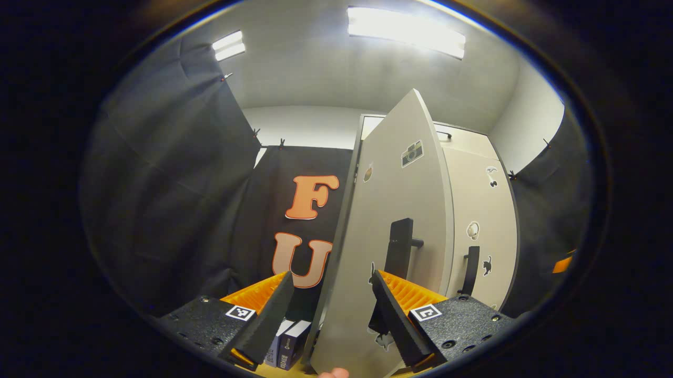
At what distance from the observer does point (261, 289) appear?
0.095m

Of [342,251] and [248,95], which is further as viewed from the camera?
[248,95]

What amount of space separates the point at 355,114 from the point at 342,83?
476 millimetres

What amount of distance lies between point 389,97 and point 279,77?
1.357m

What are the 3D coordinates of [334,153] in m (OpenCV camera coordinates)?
(-0.006, -0.287, 1.060)

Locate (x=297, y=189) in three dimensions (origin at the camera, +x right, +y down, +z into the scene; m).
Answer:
(-0.223, -0.015, 0.963)

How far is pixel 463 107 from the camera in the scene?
1376mm

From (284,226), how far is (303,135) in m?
1.184

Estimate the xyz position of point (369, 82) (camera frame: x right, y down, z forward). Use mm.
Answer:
(385, -1399, 1487)

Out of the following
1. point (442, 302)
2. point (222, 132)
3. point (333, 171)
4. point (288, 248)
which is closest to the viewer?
point (442, 302)

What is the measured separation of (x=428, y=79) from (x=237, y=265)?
8.107 ft

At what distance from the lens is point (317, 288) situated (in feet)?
2.309

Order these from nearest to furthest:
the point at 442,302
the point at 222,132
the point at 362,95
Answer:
1. the point at 442,302
2. the point at 222,132
3. the point at 362,95

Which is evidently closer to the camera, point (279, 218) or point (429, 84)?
point (279, 218)

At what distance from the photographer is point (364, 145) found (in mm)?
460

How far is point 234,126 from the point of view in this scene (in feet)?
2.318

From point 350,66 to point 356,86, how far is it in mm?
303

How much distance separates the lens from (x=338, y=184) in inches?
37.47

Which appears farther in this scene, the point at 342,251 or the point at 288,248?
the point at 288,248

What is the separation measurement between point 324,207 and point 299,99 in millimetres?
1818

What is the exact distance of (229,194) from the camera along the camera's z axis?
30.09 inches

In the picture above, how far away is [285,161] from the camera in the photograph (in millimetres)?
1077

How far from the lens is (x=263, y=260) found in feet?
2.585
